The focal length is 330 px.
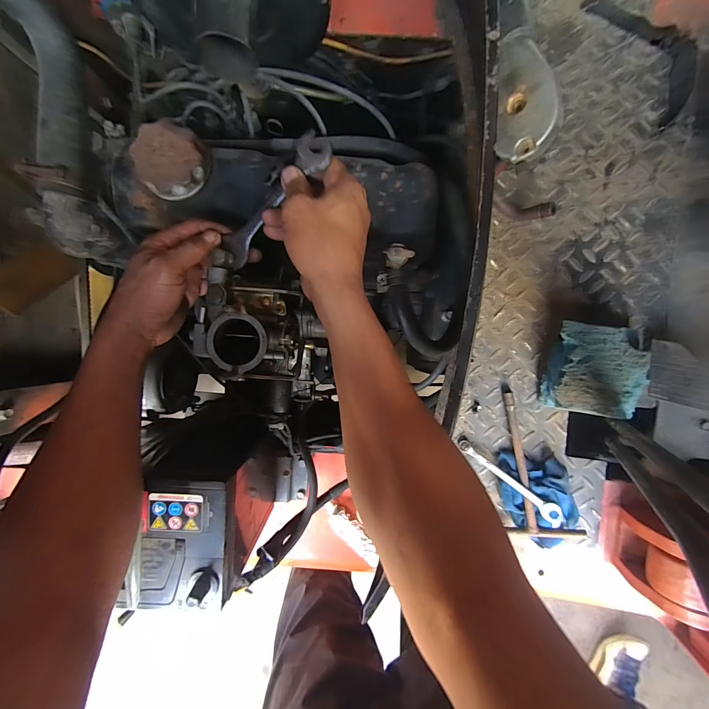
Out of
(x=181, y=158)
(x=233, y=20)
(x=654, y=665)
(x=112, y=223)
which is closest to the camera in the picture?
(x=233, y=20)

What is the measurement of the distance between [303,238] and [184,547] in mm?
292

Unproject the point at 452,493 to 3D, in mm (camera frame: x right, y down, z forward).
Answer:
(68, 96, 232)

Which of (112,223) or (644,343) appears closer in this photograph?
(112,223)

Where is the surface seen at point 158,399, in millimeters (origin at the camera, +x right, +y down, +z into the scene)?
(-277, 64, 471)

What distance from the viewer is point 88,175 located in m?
0.390

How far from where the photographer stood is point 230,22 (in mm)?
257

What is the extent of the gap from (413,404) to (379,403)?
0.025 m

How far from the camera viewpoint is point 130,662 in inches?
46.46

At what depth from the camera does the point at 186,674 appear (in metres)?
1.266

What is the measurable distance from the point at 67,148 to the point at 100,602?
1.447 feet

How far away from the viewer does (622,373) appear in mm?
415

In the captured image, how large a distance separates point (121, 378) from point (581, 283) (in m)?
0.570

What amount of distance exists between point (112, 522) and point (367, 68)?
27.64 inches

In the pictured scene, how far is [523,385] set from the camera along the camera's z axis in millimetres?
494

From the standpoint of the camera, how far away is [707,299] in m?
0.450

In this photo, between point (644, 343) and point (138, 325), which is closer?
point (138, 325)

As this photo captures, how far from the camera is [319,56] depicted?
0.537 m

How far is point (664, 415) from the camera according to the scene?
1.514ft

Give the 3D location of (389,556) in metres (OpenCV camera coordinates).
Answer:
(0.024, 0.139, 0.229)

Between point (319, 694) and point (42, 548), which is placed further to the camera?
point (319, 694)

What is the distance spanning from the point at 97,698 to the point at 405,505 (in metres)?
1.616

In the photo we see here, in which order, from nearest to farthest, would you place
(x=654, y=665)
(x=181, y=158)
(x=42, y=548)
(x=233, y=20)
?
(x=42, y=548)
(x=233, y=20)
(x=181, y=158)
(x=654, y=665)
